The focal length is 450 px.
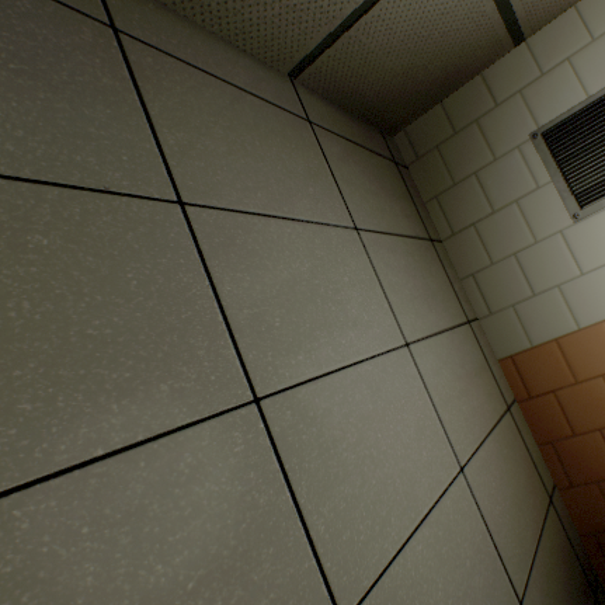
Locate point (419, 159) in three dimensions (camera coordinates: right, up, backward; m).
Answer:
(0.69, 0.84, -2.59)

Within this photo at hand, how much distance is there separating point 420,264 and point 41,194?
1614 millimetres

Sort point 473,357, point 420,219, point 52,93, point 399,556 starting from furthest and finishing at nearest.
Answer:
point 420,219, point 473,357, point 399,556, point 52,93

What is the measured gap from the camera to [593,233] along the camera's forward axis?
2063 millimetres

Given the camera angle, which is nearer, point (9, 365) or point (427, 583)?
point (9, 365)

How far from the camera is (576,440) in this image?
7.09ft

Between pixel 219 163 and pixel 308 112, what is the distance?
29.8 inches

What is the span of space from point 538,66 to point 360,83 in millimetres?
953

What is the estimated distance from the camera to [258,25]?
5.20ft

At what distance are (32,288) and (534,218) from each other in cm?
223

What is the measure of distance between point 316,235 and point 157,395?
820 mm

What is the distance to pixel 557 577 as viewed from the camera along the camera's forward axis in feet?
5.77

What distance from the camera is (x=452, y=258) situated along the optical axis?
250 centimetres

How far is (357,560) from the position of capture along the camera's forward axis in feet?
3.27

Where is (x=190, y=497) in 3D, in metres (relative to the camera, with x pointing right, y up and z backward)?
(-0.19, -0.33, -0.79)

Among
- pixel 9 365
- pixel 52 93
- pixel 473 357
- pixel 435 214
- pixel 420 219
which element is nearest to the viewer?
pixel 9 365

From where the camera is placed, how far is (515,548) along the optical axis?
1.59 metres

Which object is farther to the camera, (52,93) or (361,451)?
(361,451)

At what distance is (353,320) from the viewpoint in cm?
143

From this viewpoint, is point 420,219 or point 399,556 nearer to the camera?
point 399,556

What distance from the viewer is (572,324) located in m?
2.14

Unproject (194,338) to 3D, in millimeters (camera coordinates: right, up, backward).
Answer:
(-213, -75, -946)

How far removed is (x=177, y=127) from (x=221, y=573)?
1.02 meters
